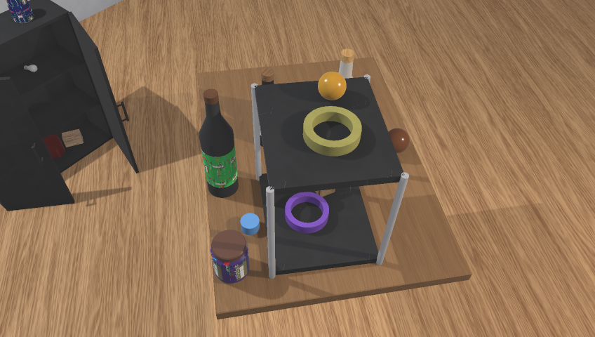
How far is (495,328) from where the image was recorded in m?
1.95

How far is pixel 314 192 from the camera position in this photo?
47.86 inches

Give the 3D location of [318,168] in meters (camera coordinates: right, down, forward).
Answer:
(0.038, -0.001, 0.890)

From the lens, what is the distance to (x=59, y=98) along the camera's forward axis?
2.37 m

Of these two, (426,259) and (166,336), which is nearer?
(426,259)

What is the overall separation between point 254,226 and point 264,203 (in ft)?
0.25

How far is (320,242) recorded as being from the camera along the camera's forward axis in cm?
112.3

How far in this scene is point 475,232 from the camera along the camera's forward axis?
2.24 metres

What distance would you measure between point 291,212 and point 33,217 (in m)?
1.58

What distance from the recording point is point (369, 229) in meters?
1.15

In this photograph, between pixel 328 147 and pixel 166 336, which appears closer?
pixel 328 147

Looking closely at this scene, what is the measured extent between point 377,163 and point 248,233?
0.39m

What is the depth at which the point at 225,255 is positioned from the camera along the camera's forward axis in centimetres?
100.0

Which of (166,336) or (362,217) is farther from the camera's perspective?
(166,336)

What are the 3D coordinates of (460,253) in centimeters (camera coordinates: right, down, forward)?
(37.2, 19.4, 113.4)

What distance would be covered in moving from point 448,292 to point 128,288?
1.31 metres

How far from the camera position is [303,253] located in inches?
43.43

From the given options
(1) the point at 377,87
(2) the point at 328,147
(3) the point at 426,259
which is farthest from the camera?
(1) the point at 377,87

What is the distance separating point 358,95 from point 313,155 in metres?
0.19

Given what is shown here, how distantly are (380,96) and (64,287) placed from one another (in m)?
1.48

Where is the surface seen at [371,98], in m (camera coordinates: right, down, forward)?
(0.151, -0.142, 1.016)

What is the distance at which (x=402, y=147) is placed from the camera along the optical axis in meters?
1.29

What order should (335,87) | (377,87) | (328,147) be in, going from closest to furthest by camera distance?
(328,147), (335,87), (377,87)
